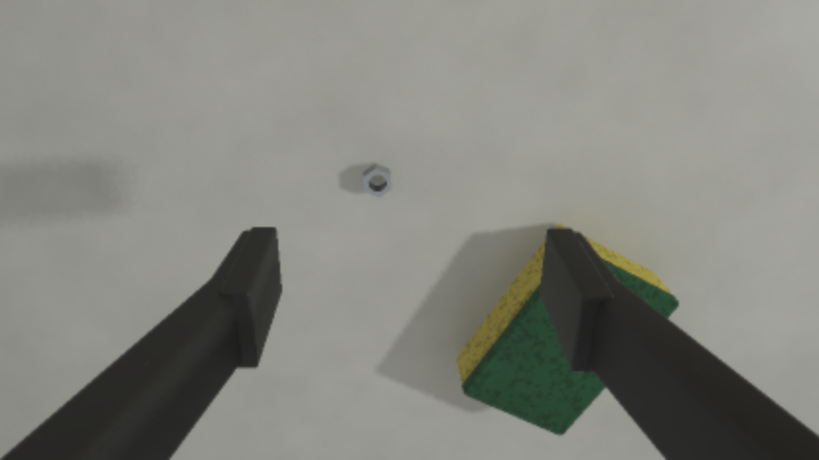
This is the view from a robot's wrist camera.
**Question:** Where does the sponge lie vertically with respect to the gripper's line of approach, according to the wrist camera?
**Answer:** 9.4 centimetres down

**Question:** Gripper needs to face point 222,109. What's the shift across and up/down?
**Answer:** 8.2 centimetres to the left, then 2.1 centimetres up

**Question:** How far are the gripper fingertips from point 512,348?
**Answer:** 12.5 centimetres

